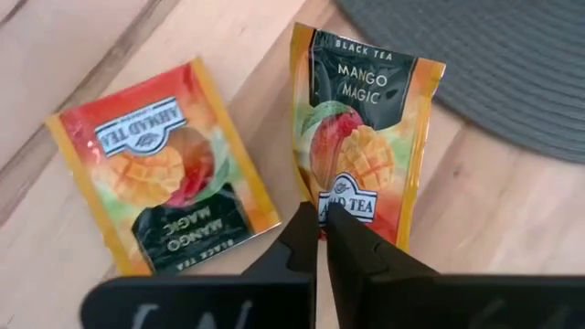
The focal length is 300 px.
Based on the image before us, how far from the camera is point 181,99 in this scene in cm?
11.8

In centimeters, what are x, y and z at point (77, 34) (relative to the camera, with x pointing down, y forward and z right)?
(-5.4, 11.9, -8.9)

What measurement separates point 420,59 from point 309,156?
0.054 m

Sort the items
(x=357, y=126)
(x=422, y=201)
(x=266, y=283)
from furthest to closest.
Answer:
(x=422, y=201)
(x=357, y=126)
(x=266, y=283)

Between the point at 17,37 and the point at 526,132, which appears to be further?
the point at 526,132

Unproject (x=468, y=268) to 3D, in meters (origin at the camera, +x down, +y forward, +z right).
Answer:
(0.047, 0.135, 0.080)

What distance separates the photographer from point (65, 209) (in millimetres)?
116

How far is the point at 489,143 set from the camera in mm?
139

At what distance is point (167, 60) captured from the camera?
0.404 ft

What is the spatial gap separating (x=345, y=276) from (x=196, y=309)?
50 millimetres

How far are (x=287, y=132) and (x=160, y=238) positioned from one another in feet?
0.217

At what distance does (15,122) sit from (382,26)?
15.7cm

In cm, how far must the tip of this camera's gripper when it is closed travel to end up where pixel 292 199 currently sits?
2.1

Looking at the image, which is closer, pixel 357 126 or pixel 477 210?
pixel 357 126

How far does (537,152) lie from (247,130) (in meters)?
0.137

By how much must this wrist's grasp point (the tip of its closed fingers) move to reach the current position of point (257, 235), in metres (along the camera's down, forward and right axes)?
(0.010, 0.015, -0.026)

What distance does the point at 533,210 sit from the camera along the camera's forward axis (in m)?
0.141

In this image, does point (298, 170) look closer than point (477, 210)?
Yes

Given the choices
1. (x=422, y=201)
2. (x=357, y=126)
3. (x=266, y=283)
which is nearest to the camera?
(x=266, y=283)

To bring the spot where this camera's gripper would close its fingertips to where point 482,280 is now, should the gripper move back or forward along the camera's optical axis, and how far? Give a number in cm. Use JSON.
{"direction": "back", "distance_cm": 7.5}

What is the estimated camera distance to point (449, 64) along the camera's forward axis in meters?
0.135

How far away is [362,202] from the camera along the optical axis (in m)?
0.113

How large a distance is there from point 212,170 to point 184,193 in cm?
1.4

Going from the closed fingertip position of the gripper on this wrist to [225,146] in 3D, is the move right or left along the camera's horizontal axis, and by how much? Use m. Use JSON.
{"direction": "left", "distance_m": 0.038}

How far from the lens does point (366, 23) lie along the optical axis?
13.1 centimetres

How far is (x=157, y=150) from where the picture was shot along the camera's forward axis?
116mm

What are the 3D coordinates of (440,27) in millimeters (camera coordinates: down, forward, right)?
(-65, 136, 67)
